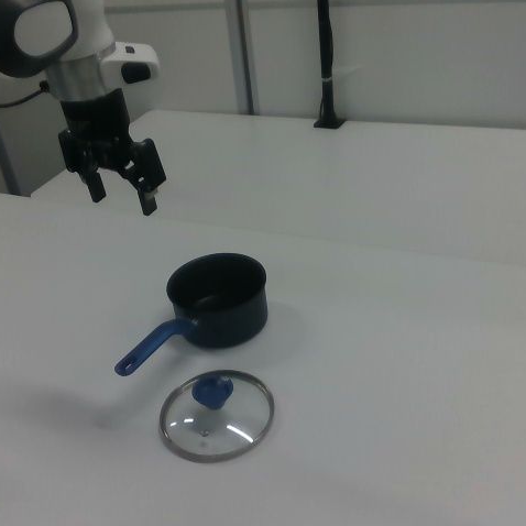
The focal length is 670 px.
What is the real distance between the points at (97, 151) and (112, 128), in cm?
5.7
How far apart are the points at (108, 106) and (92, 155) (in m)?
0.081
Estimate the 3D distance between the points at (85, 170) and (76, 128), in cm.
8.6
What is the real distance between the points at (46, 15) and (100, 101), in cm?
13.8
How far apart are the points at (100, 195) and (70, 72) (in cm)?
21.3
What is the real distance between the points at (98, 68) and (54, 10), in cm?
9.4
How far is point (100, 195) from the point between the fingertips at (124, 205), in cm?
4.4
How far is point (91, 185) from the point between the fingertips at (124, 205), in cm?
5.2
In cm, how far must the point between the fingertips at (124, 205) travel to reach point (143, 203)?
5.4
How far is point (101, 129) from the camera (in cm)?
79.2
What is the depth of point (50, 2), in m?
0.658
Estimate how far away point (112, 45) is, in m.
0.761
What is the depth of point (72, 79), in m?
0.747
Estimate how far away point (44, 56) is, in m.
0.669
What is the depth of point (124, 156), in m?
0.823
